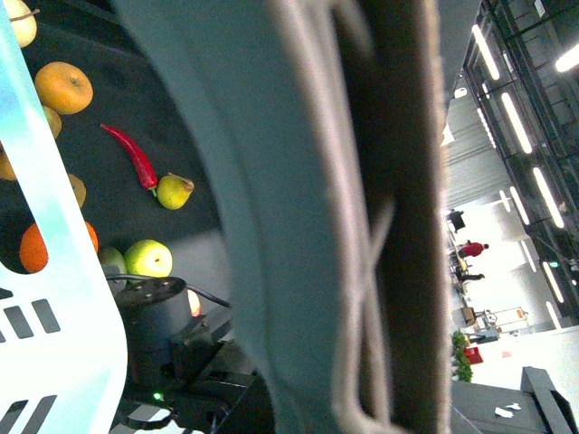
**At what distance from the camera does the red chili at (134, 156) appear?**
About 28.0 in from the camera.

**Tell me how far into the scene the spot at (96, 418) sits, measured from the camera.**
It's roughly 7.6 in from the lens.

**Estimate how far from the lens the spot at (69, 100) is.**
About 22.6 in from the camera.

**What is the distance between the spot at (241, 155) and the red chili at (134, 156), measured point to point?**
Estimated: 28.5 in.

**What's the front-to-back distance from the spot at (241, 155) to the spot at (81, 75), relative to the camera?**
By about 21.2 in.

